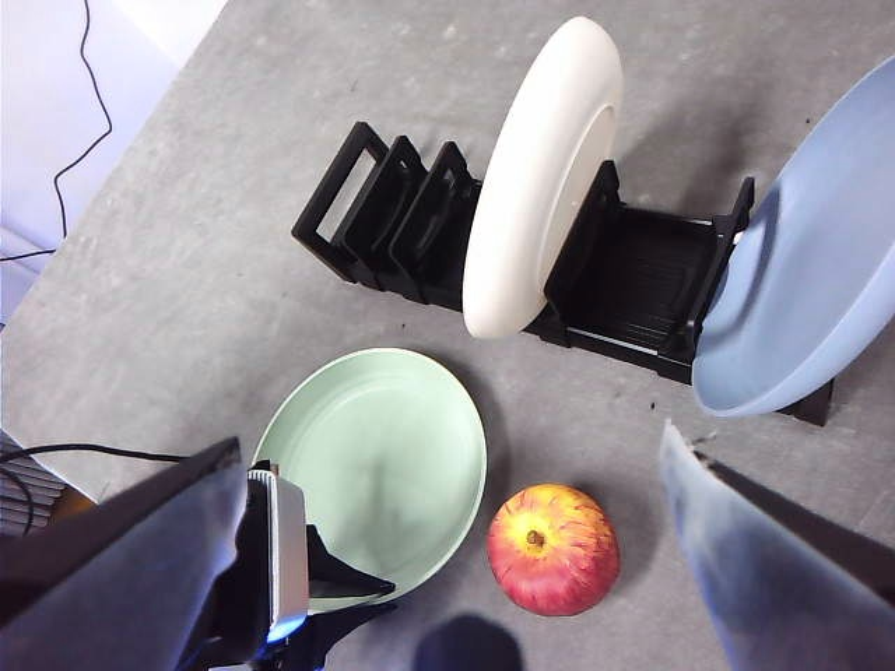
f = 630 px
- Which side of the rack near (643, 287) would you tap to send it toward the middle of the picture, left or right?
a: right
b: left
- a: right
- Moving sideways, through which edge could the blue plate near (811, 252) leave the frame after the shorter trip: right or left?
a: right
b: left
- a: right
